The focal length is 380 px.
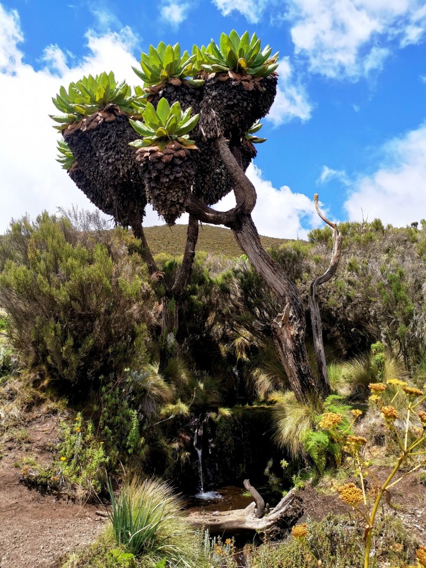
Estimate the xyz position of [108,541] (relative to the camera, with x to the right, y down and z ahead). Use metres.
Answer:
(-1.03, 2.53, 3.69)

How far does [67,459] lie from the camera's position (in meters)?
5.00

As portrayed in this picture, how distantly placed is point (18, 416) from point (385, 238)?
29.0ft

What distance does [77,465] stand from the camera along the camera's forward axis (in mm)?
5008

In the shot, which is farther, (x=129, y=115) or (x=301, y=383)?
(x=129, y=115)

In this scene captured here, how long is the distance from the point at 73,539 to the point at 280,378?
504cm

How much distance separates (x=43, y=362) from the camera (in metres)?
5.84

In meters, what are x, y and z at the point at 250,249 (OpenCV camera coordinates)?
(0.72, -0.66, 7.15)

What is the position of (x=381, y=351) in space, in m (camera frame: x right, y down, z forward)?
(2.87, 1.15, 6.38)

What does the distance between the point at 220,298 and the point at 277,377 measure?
2.82 metres

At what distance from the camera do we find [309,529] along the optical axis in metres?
4.16

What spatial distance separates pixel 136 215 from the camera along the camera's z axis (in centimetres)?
916

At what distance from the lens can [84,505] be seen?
4.69m

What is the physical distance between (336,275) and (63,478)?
21.5 feet

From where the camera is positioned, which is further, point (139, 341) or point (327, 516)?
point (139, 341)

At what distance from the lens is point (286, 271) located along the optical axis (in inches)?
370

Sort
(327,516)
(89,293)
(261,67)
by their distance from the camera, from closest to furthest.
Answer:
(327,516)
(89,293)
(261,67)

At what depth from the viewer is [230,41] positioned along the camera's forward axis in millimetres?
7035

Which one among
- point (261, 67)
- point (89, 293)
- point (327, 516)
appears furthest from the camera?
point (261, 67)

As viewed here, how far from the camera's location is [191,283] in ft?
32.8

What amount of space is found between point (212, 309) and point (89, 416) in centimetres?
498

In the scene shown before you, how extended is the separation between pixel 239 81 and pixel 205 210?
249 centimetres

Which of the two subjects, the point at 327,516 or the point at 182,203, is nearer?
the point at 327,516
